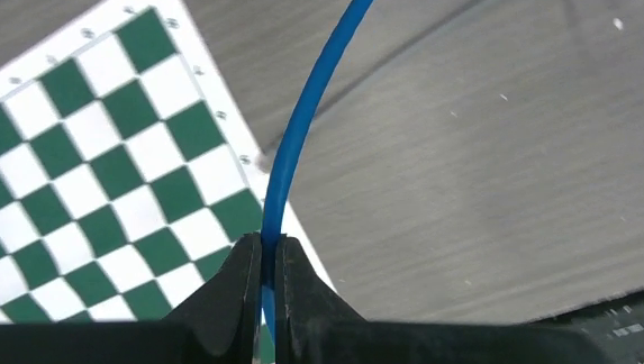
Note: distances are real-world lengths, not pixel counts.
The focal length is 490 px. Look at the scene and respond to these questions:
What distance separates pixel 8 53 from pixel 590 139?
43.1 cm

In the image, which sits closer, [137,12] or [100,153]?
[137,12]

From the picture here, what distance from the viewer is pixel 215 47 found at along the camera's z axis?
344 mm

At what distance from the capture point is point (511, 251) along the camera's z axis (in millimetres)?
377

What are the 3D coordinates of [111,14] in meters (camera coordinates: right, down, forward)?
(-0.153, -0.122, 0.339)

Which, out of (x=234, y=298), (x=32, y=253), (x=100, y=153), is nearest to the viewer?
(x=234, y=298)

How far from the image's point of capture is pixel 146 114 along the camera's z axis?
1.173ft

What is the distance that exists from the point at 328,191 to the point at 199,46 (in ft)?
0.468

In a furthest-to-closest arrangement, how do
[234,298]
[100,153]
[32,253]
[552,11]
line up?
[32,253]
[100,153]
[552,11]
[234,298]

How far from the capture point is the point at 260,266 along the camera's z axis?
115 millimetres

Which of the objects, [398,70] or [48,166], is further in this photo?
[48,166]

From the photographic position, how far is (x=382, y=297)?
1.283 feet

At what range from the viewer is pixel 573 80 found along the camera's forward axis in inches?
13.52

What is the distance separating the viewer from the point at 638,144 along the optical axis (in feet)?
1.159

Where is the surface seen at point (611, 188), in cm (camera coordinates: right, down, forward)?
(20.3, 0.4, 36.2)

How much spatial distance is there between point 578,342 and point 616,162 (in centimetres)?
37.1

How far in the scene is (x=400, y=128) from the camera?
0.356 m

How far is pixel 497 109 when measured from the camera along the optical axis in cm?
35.0

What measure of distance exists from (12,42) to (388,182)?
304mm

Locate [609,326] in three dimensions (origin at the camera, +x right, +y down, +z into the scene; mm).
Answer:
(217, 110, 389)

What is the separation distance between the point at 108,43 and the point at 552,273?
0.373 m

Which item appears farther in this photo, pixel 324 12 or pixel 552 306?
pixel 552 306

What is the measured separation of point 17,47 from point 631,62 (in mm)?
436
